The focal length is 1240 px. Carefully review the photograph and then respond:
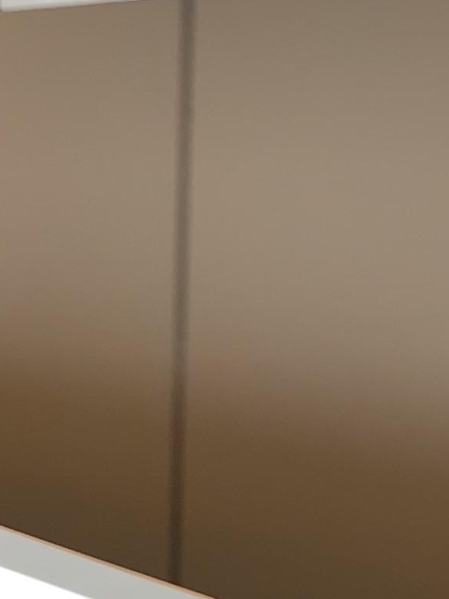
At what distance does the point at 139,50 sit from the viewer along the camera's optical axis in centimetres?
345

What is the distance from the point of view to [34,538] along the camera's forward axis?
148 inches

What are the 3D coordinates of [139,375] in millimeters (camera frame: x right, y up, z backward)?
(-242, -217, -3533)

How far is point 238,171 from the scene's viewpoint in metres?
3.26

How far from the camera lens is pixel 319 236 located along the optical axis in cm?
311

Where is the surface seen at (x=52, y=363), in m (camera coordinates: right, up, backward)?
(-0.53, -0.20, -3.76)

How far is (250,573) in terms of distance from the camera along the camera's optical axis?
3.32m

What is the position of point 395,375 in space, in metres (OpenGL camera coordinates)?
(0.41, -0.18, -3.00)

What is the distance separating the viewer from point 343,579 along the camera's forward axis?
313 cm

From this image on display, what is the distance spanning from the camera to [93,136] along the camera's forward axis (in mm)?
3579

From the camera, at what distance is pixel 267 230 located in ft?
10.5

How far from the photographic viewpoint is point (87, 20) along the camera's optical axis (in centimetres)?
358
